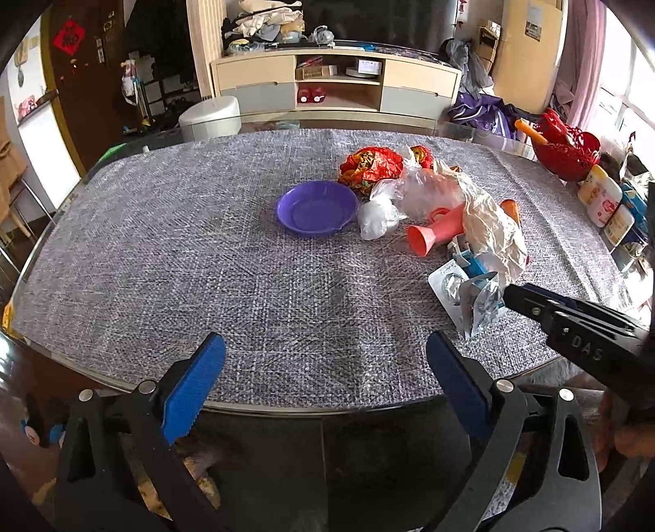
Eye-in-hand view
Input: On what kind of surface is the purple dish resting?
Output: A table with a grey, textured covering
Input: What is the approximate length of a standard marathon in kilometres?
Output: About 42.2 kilometres
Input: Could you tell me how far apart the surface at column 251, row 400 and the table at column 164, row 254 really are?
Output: 166 mm.
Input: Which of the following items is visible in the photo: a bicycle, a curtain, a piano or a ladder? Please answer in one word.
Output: Curtain
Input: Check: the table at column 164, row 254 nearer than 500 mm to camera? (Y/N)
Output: Y.
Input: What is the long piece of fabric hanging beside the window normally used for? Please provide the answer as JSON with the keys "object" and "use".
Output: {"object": "curtain", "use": "covering a window to block light and provide privacy"}
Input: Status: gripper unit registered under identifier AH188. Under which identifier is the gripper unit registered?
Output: The gripper unit is registered under the identifier AH188.
